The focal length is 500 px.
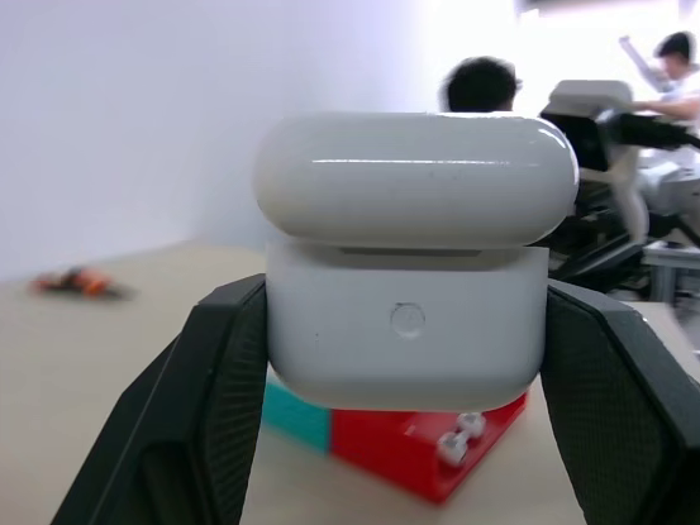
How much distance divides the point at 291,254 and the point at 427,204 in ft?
0.087

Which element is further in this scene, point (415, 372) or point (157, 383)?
point (415, 372)

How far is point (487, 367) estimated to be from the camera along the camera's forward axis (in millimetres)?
86

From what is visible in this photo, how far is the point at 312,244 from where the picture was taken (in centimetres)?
8.8

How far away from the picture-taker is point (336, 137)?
7.9 centimetres

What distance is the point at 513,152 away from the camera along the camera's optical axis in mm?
76

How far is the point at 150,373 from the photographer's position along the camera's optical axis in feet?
0.228

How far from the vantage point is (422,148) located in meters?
0.077

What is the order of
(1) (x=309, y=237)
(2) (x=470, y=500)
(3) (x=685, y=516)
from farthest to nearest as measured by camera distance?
(2) (x=470, y=500), (1) (x=309, y=237), (3) (x=685, y=516)

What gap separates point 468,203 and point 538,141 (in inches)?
0.59

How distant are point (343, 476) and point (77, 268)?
61.0cm

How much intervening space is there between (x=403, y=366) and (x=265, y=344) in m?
0.026

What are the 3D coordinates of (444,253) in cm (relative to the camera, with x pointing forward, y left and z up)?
(8.6, -1.7, 0.2)

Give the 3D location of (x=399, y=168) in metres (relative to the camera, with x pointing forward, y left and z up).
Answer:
(0.076, -0.008, 0.014)

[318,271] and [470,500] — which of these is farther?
[470,500]

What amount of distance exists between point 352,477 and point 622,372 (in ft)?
0.844

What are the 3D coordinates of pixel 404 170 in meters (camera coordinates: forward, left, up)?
(0.076, -0.008, 0.014)

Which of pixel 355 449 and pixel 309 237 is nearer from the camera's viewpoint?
pixel 309 237

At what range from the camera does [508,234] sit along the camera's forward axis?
78 mm

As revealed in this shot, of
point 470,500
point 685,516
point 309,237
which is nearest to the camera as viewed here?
point 685,516

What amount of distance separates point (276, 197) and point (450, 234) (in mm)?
28

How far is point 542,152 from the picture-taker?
0.076m

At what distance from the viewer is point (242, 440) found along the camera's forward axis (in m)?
0.078
